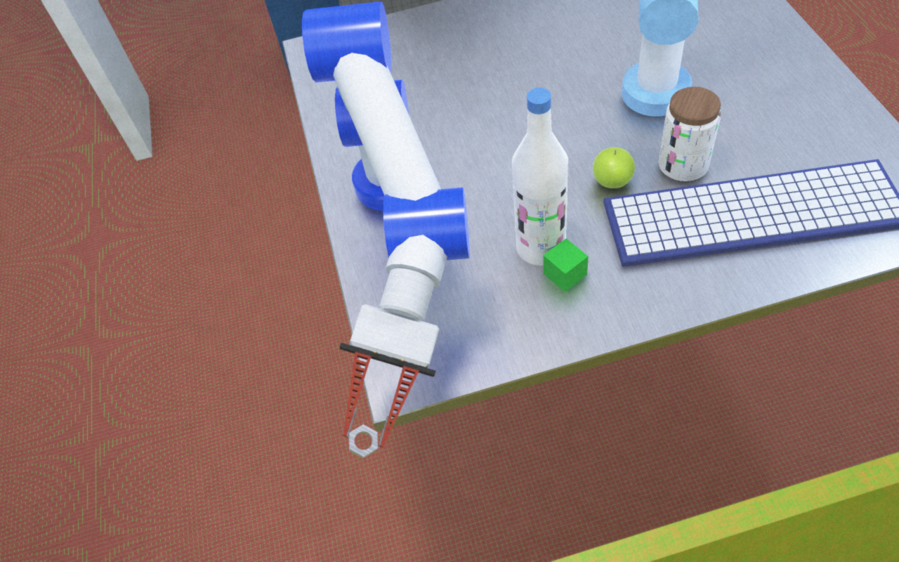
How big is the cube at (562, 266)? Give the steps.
Physical size ≈ 6.4 cm
Opposite edges: (548, 278), (582, 251)
Size in the image = √((582 − 548)² + (278 − 251)²) = 43 px
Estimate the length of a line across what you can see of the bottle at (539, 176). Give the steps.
Physical size ≈ 7.2 cm
Opposite edges: (513, 176), (567, 176)
Size in the image = 567 − 513 = 54 px
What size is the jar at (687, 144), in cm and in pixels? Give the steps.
Physical size ≈ 14.7 cm
Opposite edges: (682, 180), (697, 87)
Size in the image = √((697 − 682)² + (180 − 87)²) = 94 px
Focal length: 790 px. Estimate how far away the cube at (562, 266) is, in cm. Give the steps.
Depth = focal length × physical size ÷ size in the image = 790 × 6.4 ÷ 43 = 117.6 cm
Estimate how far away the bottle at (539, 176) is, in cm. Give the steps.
Depth = focal length × physical size ÷ size in the image = 790 × 7.2 ÷ 54 = 105.3 cm
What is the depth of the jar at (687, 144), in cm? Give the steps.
Depth = focal length × physical size ÷ size in the image = 790 × 14.7 ÷ 94 = 123.5 cm
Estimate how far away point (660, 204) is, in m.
1.227
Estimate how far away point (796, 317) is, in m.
1.928
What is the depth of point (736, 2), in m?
1.521
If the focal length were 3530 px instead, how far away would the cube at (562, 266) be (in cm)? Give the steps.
Depth = focal length × physical size ÷ size in the image = 3530 × 6.4 ÷ 43 = 525.4 cm
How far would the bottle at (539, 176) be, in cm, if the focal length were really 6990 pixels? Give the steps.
Depth = focal length × physical size ÷ size in the image = 6990 × 7.2 ÷ 54 = 932.0 cm
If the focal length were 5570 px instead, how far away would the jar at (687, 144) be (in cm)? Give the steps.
Depth = focal length × physical size ÷ size in the image = 5570 × 14.7 ÷ 94 = 871.1 cm
